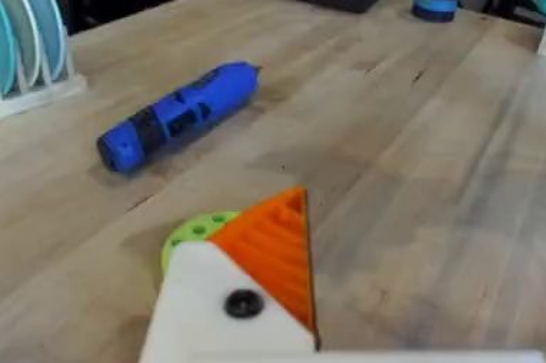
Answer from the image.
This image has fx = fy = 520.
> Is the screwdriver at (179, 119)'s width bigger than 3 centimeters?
yes
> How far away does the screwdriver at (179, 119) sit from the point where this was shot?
roughly 481 millimeters
